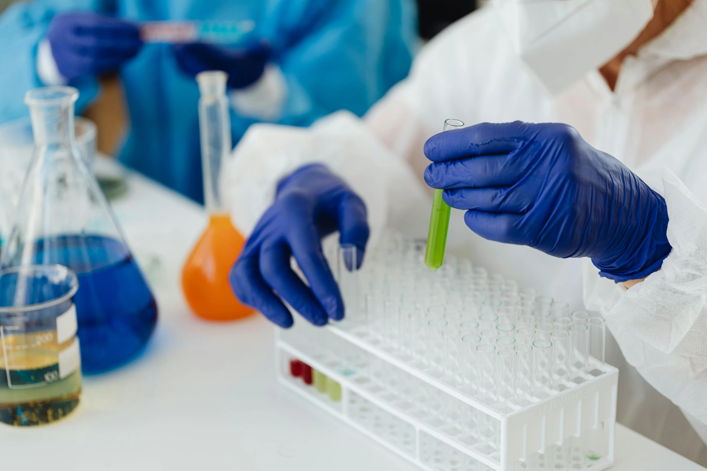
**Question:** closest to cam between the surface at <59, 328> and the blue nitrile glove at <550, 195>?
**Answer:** The nearer one is the blue nitrile glove at <550, 195>.

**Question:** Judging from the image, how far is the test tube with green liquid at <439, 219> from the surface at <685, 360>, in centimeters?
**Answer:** Roughly 19.2cm.

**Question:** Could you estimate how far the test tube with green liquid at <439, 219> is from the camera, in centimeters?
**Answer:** About 71.2cm from the camera.

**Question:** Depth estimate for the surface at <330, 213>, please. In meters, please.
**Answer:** Roughly 0.897m from the viewpoint.

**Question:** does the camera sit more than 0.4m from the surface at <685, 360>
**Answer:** yes

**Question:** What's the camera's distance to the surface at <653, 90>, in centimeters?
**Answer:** That's 89.7cm.

